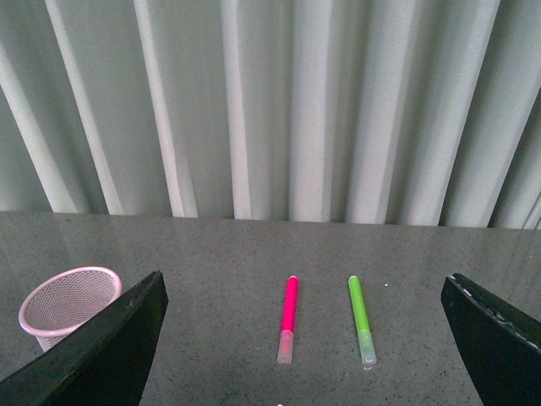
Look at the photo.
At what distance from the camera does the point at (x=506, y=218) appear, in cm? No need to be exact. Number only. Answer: 62
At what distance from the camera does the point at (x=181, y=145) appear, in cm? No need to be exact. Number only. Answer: 58
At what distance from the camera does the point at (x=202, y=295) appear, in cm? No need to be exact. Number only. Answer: 48
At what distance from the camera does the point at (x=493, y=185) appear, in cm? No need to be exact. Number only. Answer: 58
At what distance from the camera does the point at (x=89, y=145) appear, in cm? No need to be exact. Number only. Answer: 59
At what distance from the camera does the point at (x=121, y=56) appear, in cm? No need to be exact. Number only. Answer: 55
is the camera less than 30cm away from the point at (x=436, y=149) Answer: No
